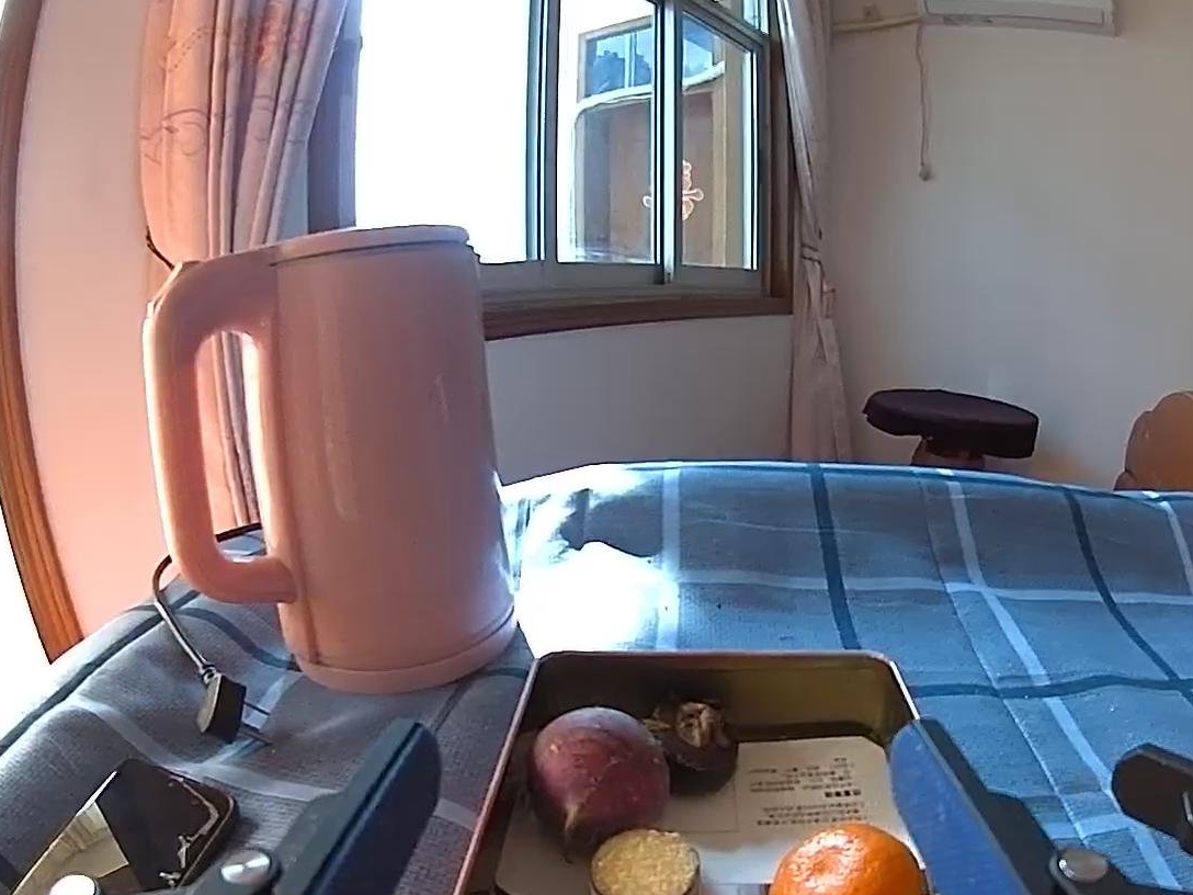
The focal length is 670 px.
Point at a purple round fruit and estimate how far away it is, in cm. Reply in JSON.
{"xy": [600, 775], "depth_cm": 20.6}
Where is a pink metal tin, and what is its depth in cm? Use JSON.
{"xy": [507, 852], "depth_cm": 21.1}
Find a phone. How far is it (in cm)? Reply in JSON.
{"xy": [146, 829], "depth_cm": 19.3}
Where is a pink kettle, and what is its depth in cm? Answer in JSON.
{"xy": [331, 457], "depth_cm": 28.2}
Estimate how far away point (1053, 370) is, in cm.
213.3
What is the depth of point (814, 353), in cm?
235.6
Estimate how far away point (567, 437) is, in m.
1.505
